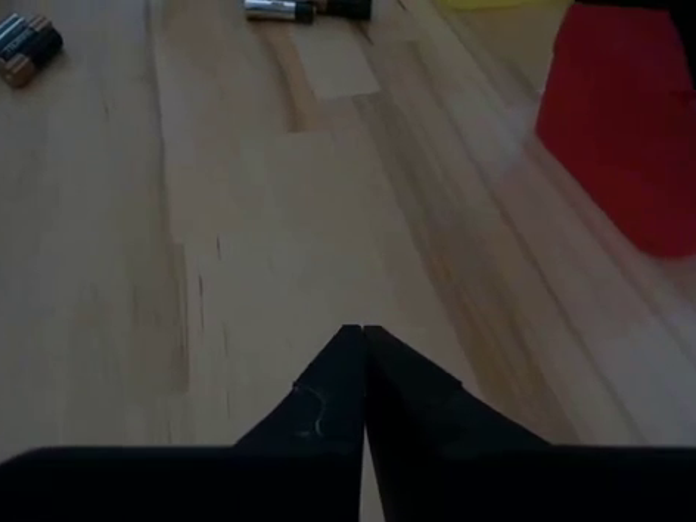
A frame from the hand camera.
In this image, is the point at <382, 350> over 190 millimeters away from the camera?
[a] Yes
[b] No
[b]

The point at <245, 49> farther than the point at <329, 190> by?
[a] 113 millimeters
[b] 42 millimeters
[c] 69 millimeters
[c]

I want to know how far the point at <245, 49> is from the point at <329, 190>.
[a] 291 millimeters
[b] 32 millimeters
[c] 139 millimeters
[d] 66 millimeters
[c]

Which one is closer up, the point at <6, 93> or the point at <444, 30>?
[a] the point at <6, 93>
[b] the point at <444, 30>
[a]

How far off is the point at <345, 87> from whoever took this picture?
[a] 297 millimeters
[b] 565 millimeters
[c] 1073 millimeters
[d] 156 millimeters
[a]

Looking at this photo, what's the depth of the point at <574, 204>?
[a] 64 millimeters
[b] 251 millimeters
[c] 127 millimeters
[b]

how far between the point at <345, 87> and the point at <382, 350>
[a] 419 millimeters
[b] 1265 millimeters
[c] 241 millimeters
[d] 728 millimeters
[c]

